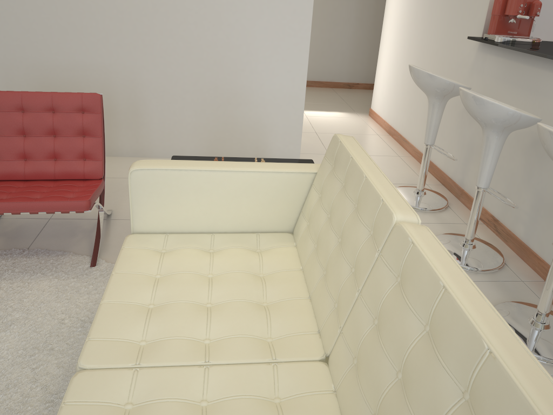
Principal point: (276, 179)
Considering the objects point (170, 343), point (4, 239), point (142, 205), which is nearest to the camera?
point (170, 343)

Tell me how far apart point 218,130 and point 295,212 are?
2.19 meters

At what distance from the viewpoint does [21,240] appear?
9.12 ft

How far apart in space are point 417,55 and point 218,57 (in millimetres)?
1991

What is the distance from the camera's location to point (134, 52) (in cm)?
383

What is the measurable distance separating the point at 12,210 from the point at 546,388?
7.76 ft

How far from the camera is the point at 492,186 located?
10.9 feet

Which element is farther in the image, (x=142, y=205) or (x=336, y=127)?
(x=336, y=127)

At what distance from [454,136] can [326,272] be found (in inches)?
105

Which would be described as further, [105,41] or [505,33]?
[105,41]

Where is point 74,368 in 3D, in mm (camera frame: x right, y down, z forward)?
(-806, 753, 1905)

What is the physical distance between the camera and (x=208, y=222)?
6.85ft

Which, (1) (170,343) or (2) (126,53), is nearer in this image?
(1) (170,343)

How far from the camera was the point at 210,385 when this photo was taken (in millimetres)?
1326

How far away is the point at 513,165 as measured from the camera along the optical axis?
3.08m

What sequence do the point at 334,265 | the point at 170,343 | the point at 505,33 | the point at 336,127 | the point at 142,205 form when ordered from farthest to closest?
the point at 336,127
the point at 505,33
the point at 142,205
the point at 334,265
the point at 170,343

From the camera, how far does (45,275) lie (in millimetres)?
2473

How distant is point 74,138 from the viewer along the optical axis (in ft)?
9.17

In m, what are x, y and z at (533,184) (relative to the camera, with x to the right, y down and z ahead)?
(1.55, 0.03, 2.88)

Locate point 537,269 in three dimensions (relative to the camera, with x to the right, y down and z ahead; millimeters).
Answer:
(1533, 532, 2807)

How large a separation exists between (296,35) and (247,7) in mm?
456

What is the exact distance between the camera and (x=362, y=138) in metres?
5.15

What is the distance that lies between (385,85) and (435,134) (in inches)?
86.9
